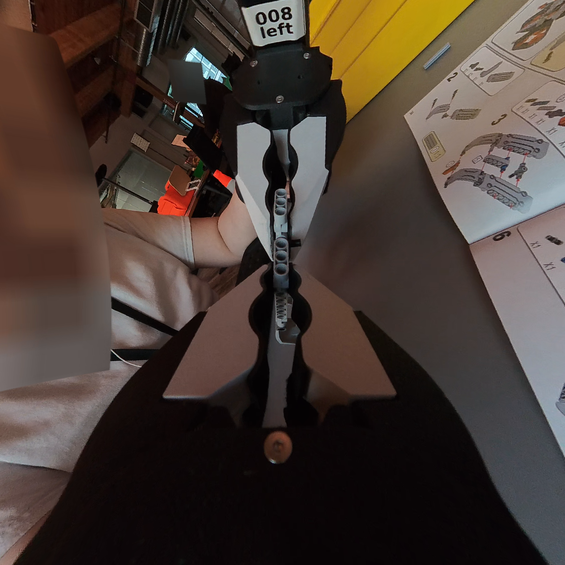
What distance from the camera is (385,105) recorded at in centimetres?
28.0

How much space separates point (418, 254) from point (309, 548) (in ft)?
0.56

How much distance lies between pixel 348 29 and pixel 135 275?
1.343 ft

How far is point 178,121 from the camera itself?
148.72 inches

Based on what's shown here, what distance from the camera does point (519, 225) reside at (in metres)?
0.12

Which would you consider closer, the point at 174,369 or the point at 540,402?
the point at 174,369

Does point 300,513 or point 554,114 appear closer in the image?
point 300,513

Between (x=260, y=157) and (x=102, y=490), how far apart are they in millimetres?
173

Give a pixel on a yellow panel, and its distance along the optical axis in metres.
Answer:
(382, 46), 0.256 metres

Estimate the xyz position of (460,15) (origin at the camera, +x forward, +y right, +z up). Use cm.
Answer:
(23.3, 17.5, 26.2)

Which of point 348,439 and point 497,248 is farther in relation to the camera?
point 497,248

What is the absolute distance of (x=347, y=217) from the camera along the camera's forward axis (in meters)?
0.25

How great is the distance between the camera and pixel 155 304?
367 millimetres

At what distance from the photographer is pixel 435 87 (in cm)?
22.1

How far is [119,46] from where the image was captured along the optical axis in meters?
4.83

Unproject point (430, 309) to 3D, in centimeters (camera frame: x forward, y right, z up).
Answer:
(14.8, 9.2, -1.7)

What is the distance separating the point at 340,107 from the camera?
0.16 metres

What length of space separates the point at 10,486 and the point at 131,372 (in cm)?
13.0
